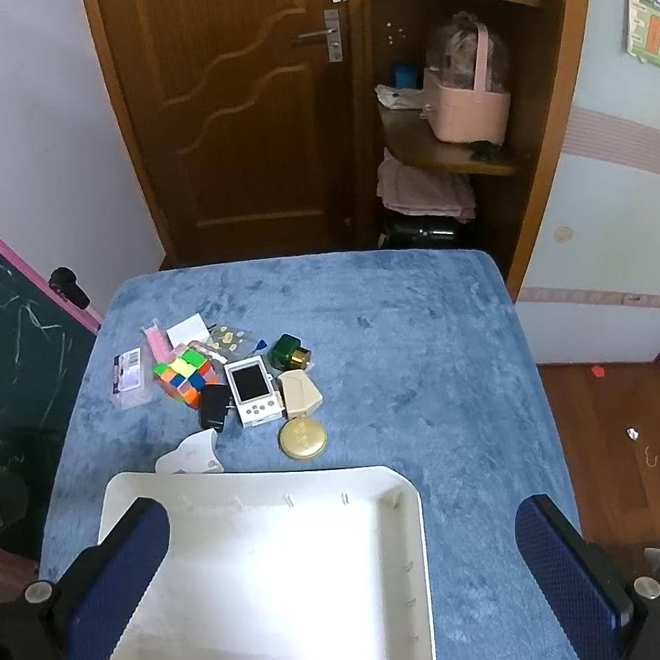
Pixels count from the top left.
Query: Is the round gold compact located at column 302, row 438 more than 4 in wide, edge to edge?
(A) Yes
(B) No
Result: B
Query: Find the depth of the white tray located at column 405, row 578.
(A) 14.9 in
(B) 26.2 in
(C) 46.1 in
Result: A
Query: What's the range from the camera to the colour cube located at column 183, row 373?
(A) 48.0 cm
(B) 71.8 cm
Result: A
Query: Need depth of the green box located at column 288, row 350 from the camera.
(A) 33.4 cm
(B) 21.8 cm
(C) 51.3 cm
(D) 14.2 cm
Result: C
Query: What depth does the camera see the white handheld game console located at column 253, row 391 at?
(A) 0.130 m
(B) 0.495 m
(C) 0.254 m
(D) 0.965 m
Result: B
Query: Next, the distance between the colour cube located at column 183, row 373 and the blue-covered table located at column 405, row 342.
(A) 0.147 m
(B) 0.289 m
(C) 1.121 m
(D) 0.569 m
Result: B
